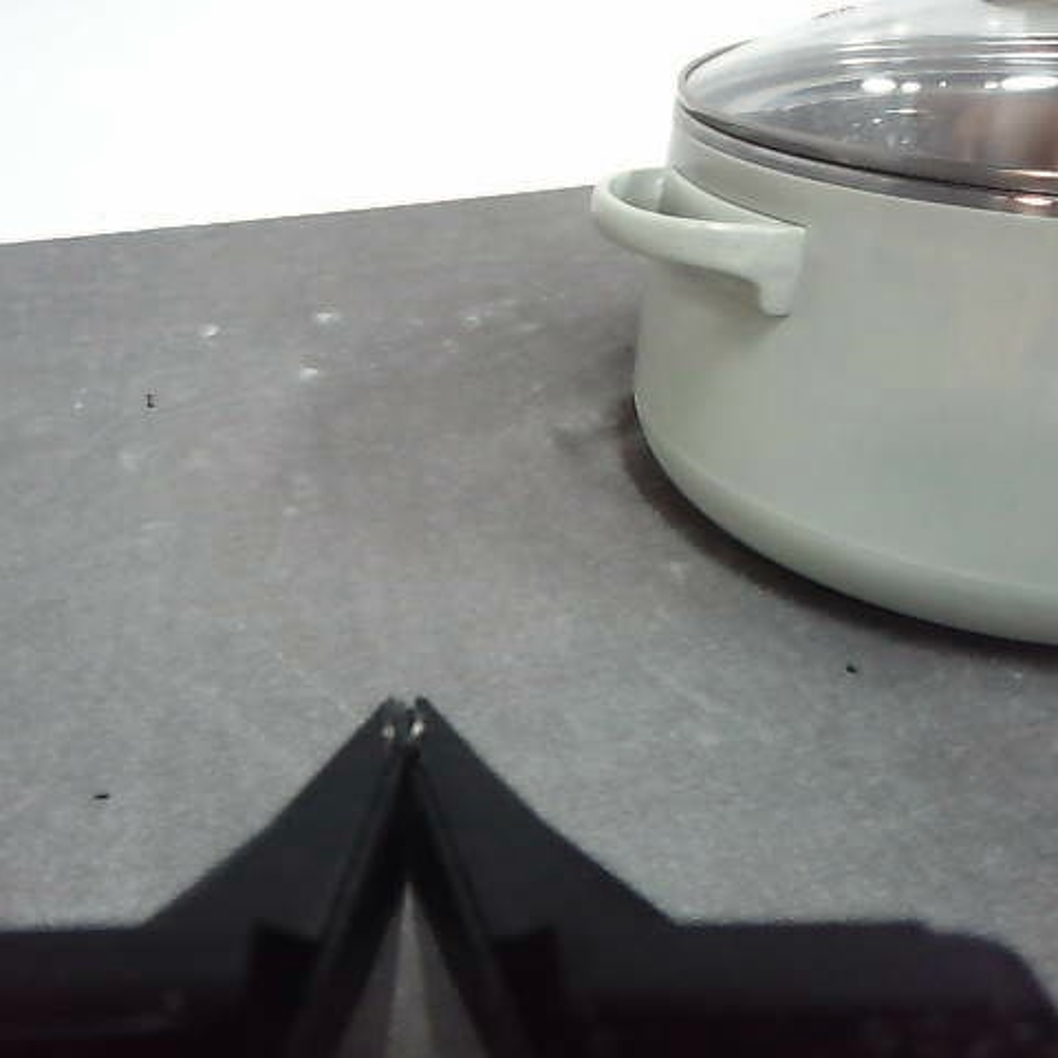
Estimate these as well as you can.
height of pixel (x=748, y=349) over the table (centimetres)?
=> approx. 8.4 cm
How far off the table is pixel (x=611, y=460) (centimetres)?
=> approx. 0.0 cm
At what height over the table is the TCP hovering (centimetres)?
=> approx. 11.6 cm
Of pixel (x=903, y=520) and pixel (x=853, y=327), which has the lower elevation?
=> pixel (x=903, y=520)
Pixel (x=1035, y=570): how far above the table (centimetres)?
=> approx. 4.5 cm
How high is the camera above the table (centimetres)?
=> approx. 20.9 cm
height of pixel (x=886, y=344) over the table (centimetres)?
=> approx. 9.8 cm
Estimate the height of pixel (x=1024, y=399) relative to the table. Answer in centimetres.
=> approx. 9.1 cm
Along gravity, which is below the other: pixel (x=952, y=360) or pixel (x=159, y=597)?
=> pixel (x=159, y=597)
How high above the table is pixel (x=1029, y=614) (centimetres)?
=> approx. 3.0 cm
